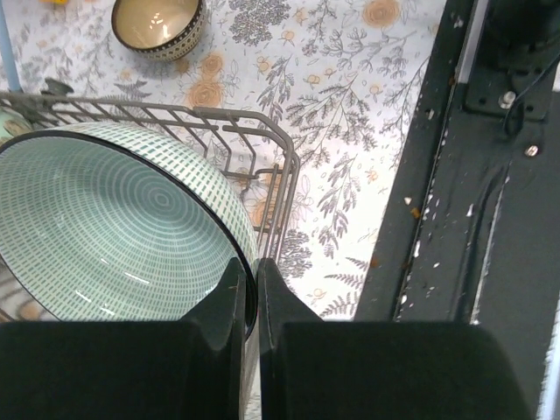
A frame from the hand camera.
1. From this vantage point, how far off is the surface at (351, 17) in metres? Round it. Digits only.
0.43
2. please estimate depth for the surface at (59, 173)
Give it in metres. Round it. Digits only.
0.15
3. What's the camera depth reading for the surface at (294, 76) in metres? Round it. Digits only.
0.43
4. Which of the surface at (157, 89) and the surface at (289, 281) is at the front, depth-wise?
surface at (289, 281)
5. distance camera the surface at (285, 19)
Give it in metres. Round it. Digits only.
0.45
6. Tell me the distance from the viewpoint to the surface at (274, 274). Give it in metres. Round it. Digits only.
0.12
